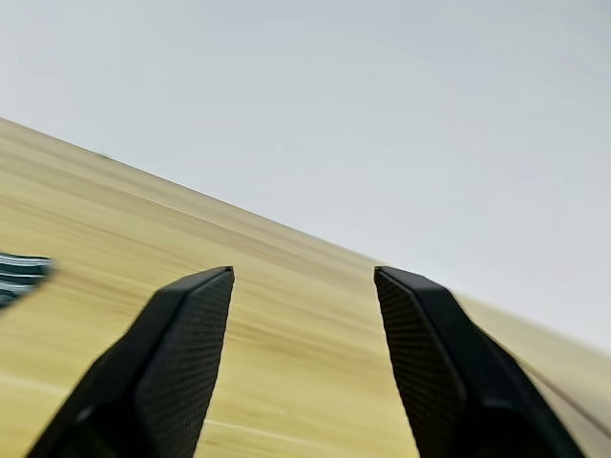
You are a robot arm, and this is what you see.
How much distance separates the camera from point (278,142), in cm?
about 52.7 cm
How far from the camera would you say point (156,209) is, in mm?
about 426 mm
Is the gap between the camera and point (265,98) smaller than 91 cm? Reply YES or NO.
YES
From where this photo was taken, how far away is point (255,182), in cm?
about 55.5 cm
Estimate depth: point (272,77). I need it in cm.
about 49.1 cm
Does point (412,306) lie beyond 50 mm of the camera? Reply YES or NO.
YES
